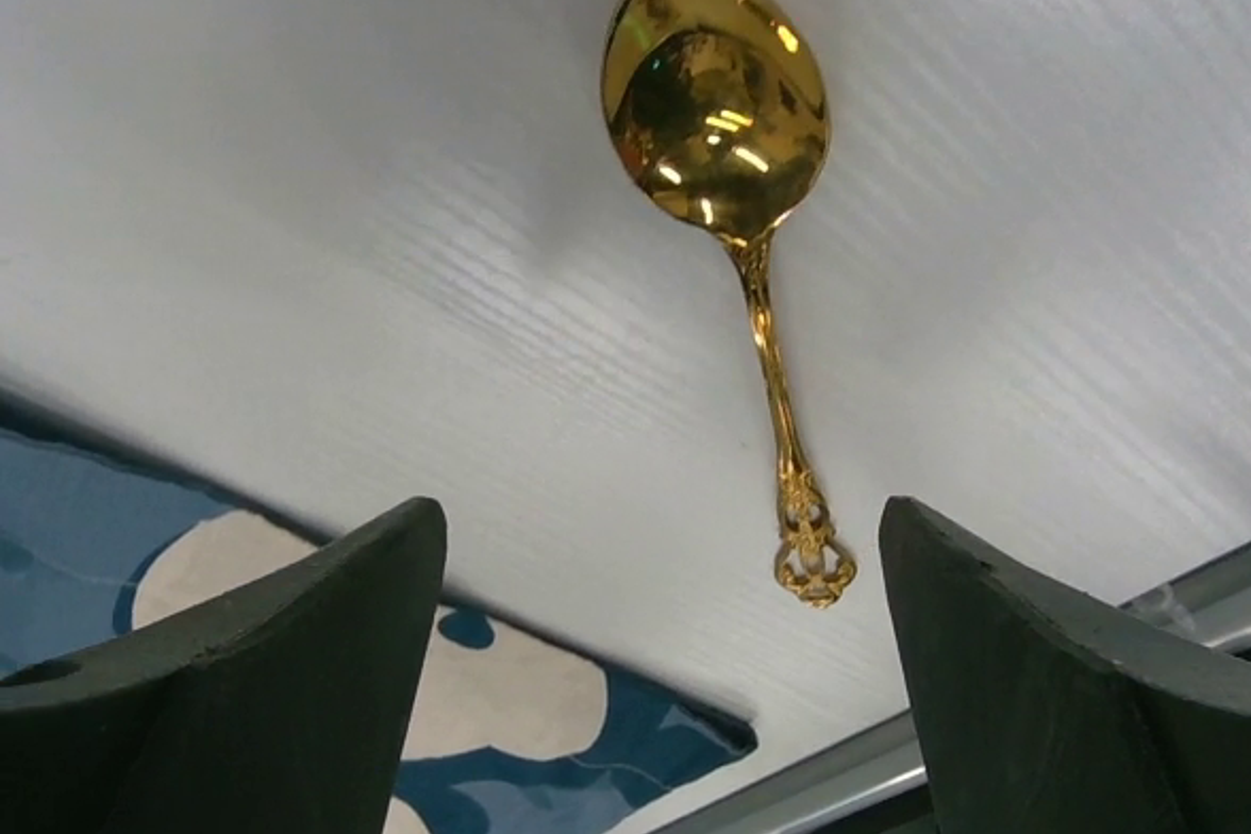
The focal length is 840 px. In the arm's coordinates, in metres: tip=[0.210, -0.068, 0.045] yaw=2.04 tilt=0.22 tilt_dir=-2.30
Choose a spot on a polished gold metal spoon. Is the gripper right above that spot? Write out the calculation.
Polished gold metal spoon: pixel (718, 94)
Going straight down, the gripper lands at: (676, 383)
Offset right in the picture ≈ 0.007 m
Offset up in the picture ≈ 0.068 m
Picture right, in the arm's axes = (cos(yaw), sin(yaw)) = (cos(2.04), sin(2.04)) = (-0.452, 0.892)
Picture up, in the arm's axes = (-sin(yaw), cos(yaw)) = (-0.892, -0.452)
Move = offset right × picture right + offset up × picture up = 0.007 × (-0.452, 0.892) + 0.068 × (-0.892, -0.452) = (-0.064, -0.024) m
Target = tip + move = (0.210, -0.068) + (-0.064, -0.024) = (0.146, -0.092) m
Length of the move = √((-0.064)² + (-0.024)²) = 0.068 m
Lined up (within 0.02 m)? 0.068 ≥ 0.02, so no
